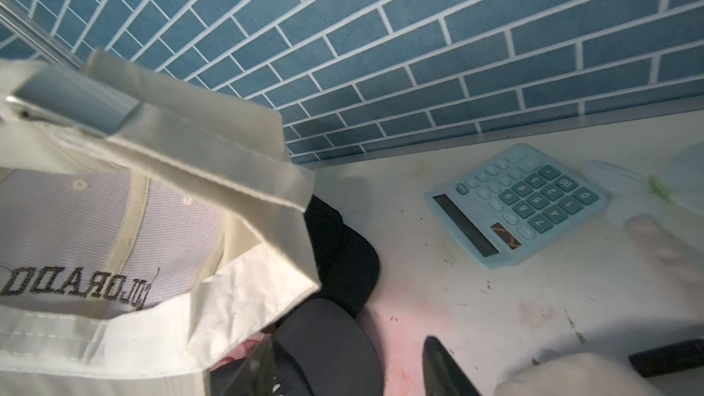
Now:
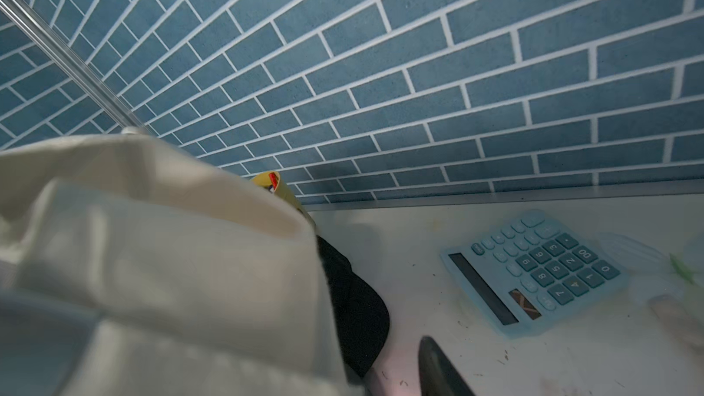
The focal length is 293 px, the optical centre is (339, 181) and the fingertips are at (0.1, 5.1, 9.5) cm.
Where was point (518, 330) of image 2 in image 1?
[499, 261]
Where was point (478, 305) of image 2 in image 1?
[462, 242]
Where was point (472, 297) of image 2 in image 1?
[456, 235]
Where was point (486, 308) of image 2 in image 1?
[469, 244]
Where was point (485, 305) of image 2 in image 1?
[468, 241]
